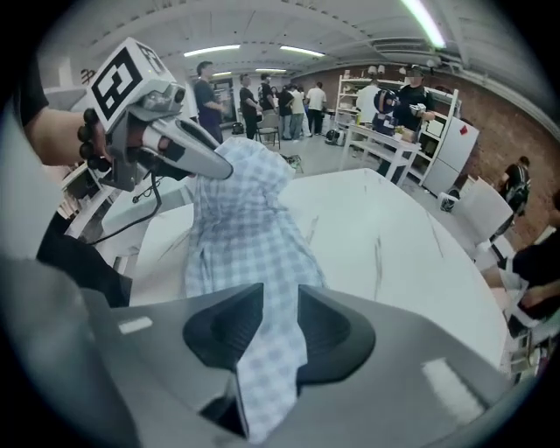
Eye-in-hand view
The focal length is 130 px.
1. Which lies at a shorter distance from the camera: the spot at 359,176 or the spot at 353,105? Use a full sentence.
The spot at 359,176 and the spot at 353,105 differ in depth, and the closer of them is the spot at 359,176.
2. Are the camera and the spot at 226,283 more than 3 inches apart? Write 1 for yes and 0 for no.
1
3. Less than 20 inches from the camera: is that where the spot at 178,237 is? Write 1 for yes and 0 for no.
1
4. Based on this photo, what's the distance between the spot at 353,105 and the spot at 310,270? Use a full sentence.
The distance from the spot at 353,105 to the spot at 310,270 is 178.6 inches.
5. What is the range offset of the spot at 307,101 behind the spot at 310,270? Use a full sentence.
The spot at 307,101 is more remote from the camera than the spot at 310,270 by 116.2 inches.
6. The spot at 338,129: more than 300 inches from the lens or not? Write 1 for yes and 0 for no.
0
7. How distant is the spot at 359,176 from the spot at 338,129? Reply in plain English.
Straight-line distance, the spot at 338,129 to the spot at 359,176: 153.4 inches.
